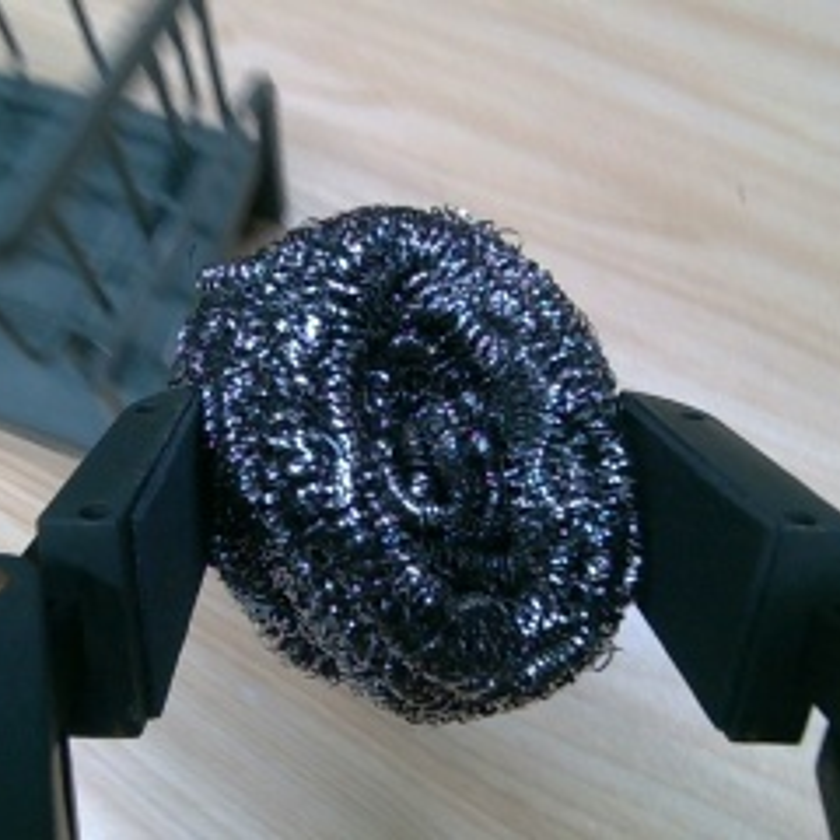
the scourer how wide 0.048 m.
